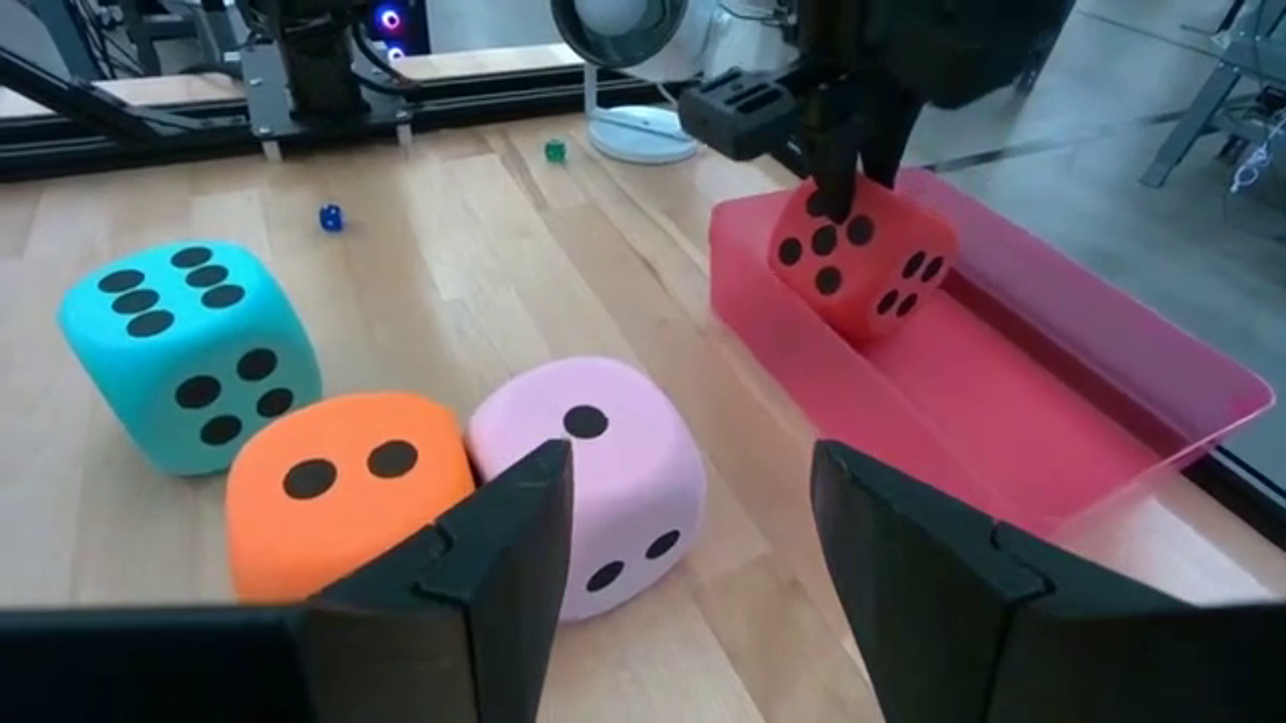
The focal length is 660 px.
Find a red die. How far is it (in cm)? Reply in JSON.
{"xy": [865, 268], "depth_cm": 35.1}
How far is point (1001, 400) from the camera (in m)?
0.394
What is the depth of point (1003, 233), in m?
0.433
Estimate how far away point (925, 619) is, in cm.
7.3
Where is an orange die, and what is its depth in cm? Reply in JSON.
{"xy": [350, 472], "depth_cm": 22.3}
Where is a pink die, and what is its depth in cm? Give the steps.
Pixel: (583, 398)
Edges: (536, 368), (656, 579)
Span in the image = sqrt((656 - 536)**2 + (579 - 368)**2) = 243 px
Physical span ~ 10.0 cm
Distance from the camera = focal length * physical span / span in the image = 660 * 10.0 / 243 = 27.2 cm
